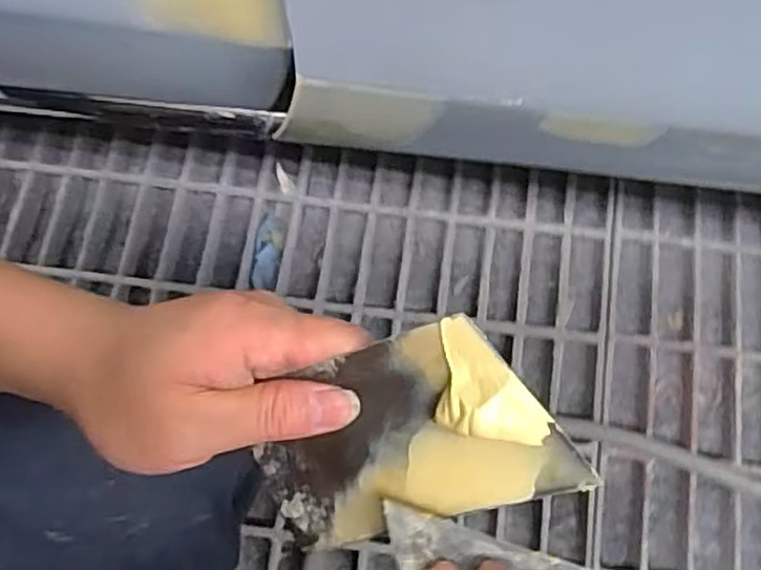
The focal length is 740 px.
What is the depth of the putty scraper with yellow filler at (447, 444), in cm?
26.1
